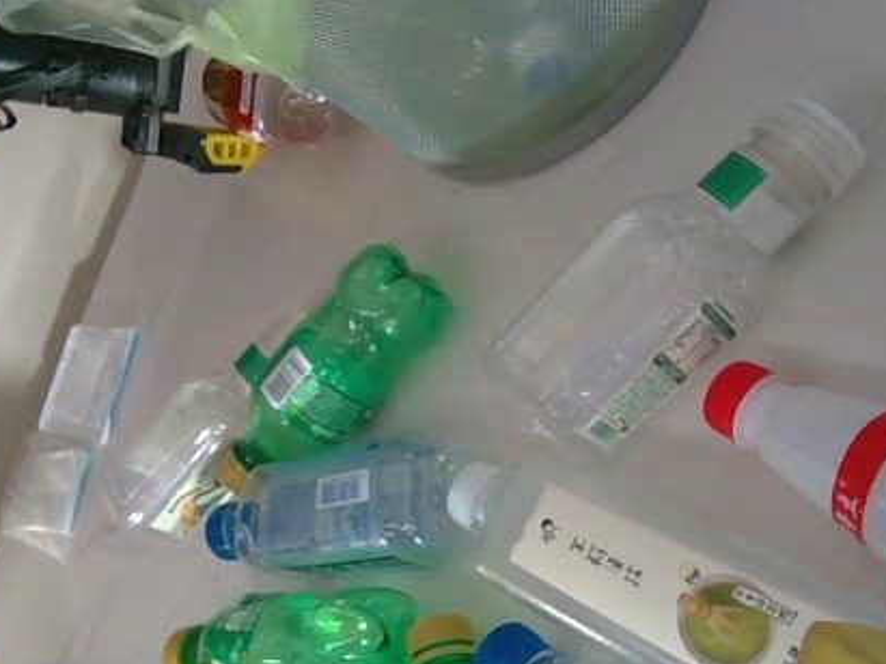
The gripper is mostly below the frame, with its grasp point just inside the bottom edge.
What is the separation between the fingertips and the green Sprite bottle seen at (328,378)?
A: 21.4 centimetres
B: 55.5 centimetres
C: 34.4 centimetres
C
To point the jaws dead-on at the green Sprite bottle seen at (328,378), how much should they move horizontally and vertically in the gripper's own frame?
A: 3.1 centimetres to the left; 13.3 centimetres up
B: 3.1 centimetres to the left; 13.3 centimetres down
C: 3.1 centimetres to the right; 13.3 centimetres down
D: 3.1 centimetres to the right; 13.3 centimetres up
B
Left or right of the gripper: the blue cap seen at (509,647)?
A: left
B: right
B
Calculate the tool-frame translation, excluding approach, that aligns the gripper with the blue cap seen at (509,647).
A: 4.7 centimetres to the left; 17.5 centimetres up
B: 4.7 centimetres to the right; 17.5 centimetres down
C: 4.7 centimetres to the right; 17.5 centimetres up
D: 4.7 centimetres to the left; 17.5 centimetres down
B
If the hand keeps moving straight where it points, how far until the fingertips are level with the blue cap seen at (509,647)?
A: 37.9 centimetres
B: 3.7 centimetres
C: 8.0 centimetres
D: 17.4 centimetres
D
